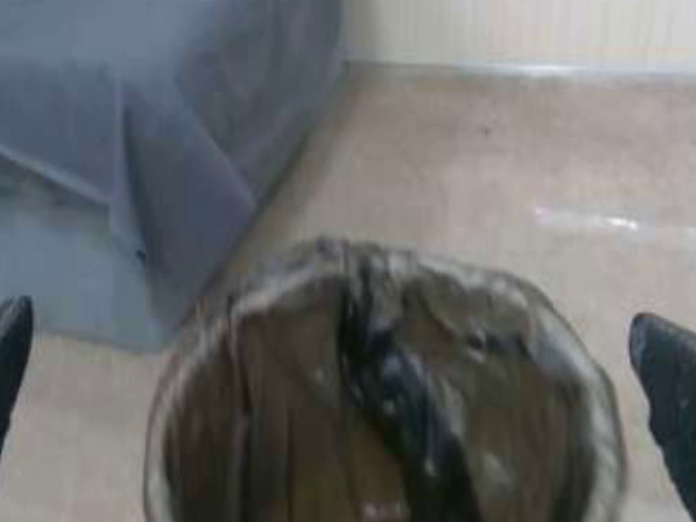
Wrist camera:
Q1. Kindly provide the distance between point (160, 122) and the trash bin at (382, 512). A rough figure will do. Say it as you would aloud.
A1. Thirty-seven centimetres

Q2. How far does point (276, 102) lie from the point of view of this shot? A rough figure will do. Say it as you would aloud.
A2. Ninety-five centimetres

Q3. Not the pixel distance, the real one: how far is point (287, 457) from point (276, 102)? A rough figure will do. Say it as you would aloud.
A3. Fifty-three centimetres

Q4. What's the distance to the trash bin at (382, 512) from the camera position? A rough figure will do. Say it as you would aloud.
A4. Fifty-five centimetres

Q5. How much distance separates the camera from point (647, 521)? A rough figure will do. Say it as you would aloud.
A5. Sixty-five centimetres

